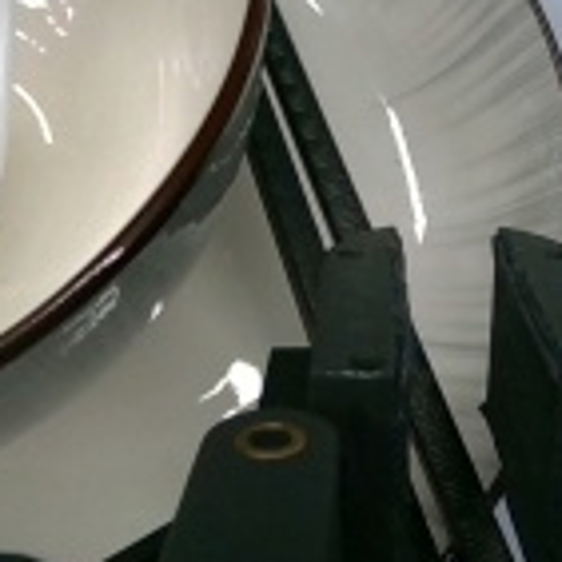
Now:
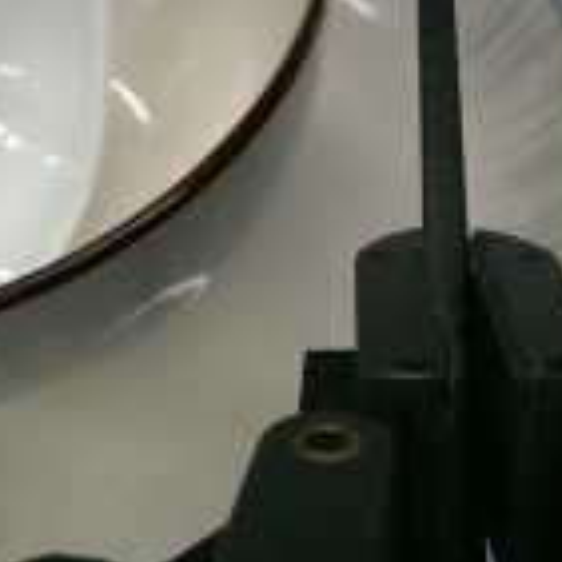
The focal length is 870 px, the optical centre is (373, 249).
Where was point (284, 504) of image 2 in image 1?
on the gripper
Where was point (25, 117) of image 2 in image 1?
out of view
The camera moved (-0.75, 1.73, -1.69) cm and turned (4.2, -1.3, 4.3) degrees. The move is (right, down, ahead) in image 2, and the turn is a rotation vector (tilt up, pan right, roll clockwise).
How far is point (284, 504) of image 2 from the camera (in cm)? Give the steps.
Same point in image 1: it moves with the camera, so can't triangulate
Estimated depth: about 6.3 cm
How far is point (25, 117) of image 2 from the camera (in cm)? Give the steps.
Same point in image 1: out of view, so can't triangulate
Estimated depth: about 13.7 cm
